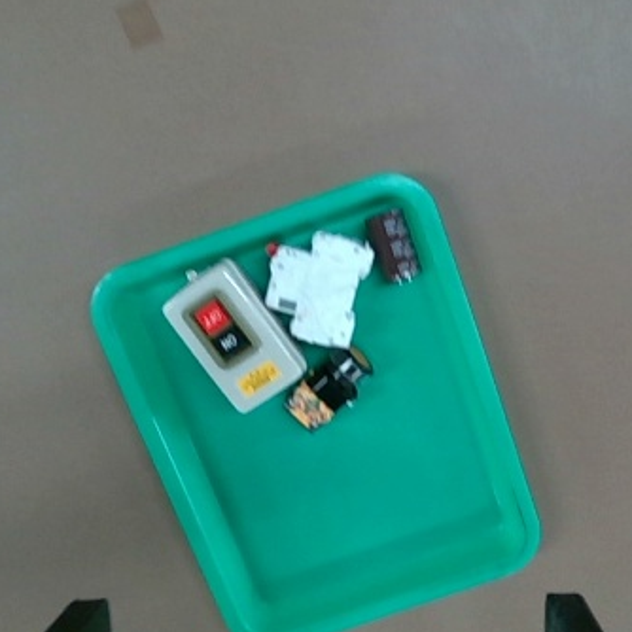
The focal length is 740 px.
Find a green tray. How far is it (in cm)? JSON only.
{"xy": [332, 528], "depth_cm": 60.2}
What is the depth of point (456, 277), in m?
0.538
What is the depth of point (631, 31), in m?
0.530
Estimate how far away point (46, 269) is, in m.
0.545
